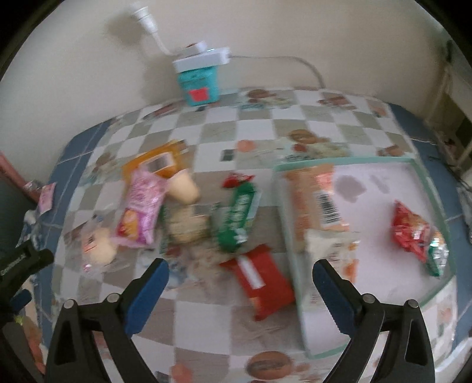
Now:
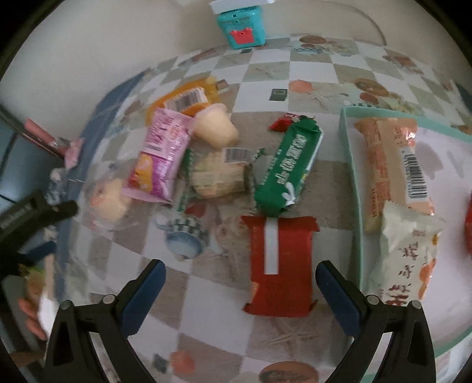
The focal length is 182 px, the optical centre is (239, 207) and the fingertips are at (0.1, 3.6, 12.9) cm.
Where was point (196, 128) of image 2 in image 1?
[169, 189]
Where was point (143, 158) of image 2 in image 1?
[128, 213]
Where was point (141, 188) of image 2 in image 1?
[128, 237]
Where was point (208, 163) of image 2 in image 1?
[180, 217]
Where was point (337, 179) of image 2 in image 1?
[274, 218]
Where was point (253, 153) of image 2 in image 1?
[211, 206]
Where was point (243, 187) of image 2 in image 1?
[207, 233]
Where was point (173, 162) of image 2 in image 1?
[153, 216]
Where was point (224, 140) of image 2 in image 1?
[190, 199]
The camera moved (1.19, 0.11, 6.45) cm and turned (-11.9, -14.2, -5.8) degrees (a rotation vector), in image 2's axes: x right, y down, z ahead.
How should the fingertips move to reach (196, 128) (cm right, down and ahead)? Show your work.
In image 1: (169, 189)
Lens distortion: small
Without the rotation = (169, 189) rotated by (11.9, 14.2, 5.8) degrees = (219, 147)
Disparity in x = 219 − 196 = 23 px
Pixels from centre = 219 − 239 = -20 px
Depth = (focal length × move right − pixels from centre × move ahead) ÷ disparity = (182 × 1.19 − (-20) × 6.45) ÷ 23 = (216.58 − (-129)) ÷ 23 = 345.58 ÷ 23 = 15.0 cm
Right of the camera ≈ -3.9 cm
Down from the camera ≈ -7.2 cm
Offset = (right, down, depth) − fingertips = (-3.9, -7.2, 15.0) − (0.1, 3.6, 12.9) = (-4.0, -10.8, 2.1) cm
Is that point where the fingertips would close? no
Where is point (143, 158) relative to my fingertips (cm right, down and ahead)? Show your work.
In image 1: (128, 213)
Lens distortion: too large to triangulate
Estimated depth ≈ 15.9 cm
Right of the camera ≈ -9.6 cm
Down from the camera ≈ -4.9 cm
Offset = (right, down, depth) − fingertips = (-9.6, -4.9, 15.9) − (0.1, 3.6, 12.9) = (-9.7, -8.5, 3.0) cm
Is that point where the fingertips would close? no
